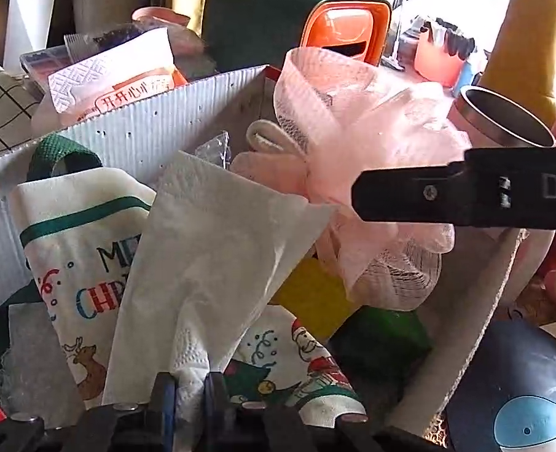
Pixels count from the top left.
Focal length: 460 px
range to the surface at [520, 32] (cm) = 81.5
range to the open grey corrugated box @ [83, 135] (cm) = 23.0
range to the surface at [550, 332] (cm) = 31.5
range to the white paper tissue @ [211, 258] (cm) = 14.9
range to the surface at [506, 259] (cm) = 22.2
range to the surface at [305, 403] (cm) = 15.0
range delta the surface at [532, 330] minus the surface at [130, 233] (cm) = 11.3
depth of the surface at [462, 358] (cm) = 17.0
